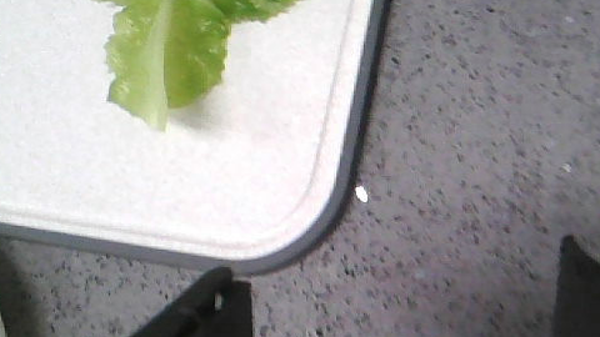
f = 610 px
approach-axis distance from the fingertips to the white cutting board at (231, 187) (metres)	0.137
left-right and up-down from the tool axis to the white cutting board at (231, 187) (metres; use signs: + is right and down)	[-0.069, 0.039]
